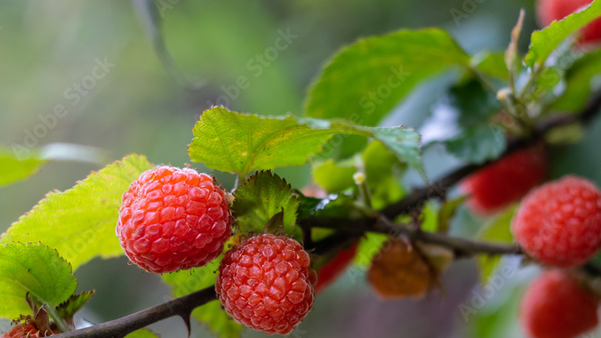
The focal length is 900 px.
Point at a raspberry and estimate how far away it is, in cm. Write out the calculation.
Position in the image: (173, 220)
Edges: (115, 232), (228, 207)
Span in the image = √((228 − 115)² + (232 − 207)²) = 116 px
Actual span ≈ 1.5 cm
Distance = focal length × actual span ÷ span in the image = 900 × 1.5 ÷ 116 = 11.6 cm
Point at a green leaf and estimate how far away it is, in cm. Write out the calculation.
Position in the image: (281, 140)
Edges: (192, 140), (420, 140)
Span in the image = 420 − 192 = 228 px
Actual span ≈ 3.1 cm
Distance = focal length × actual span ÷ span in the image = 900 × 3.1 ÷ 228 = 12.2 cm
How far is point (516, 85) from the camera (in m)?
0.160
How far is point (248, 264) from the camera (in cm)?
11.9
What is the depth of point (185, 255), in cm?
11.8
